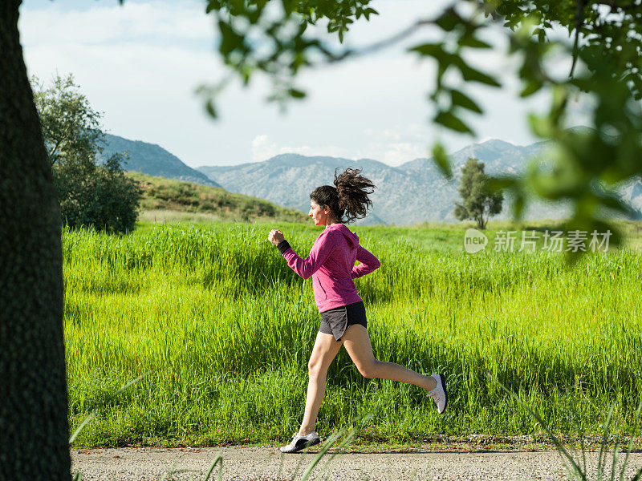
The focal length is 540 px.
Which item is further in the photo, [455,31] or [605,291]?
[605,291]

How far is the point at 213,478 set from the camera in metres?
3.90

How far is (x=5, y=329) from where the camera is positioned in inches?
85.6

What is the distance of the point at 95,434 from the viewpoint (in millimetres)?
4867

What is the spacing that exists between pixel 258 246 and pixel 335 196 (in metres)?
6.03

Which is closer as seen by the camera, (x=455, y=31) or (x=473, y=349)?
(x=455, y=31)

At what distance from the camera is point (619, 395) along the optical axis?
5.36m

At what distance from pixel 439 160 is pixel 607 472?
397cm

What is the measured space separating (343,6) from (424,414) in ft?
12.0

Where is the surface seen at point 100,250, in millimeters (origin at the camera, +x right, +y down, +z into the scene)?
(-4555, 207, 11250)

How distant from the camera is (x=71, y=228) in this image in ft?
68.4

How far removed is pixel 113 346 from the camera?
6445 millimetres

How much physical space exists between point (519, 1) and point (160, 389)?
4.59m

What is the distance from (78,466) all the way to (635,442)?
15.9ft

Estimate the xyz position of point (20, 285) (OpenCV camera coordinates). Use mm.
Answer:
(-1218, 184, 2205)

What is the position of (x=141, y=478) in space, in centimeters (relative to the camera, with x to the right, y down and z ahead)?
(-129, 172, 393)

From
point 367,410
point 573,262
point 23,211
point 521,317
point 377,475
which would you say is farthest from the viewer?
point 521,317

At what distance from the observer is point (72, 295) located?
913cm

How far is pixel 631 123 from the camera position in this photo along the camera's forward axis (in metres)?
0.95

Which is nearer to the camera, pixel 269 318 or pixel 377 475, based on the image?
pixel 377 475

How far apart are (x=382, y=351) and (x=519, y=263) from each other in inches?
268

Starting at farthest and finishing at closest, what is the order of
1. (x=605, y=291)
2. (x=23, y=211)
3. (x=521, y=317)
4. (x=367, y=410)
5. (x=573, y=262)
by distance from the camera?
(x=605, y=291) > (x=521, y=317) > (x=367, y=410) > (x=23, y=211) > (x=573, y=262)

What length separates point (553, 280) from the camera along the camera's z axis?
10.5 meters
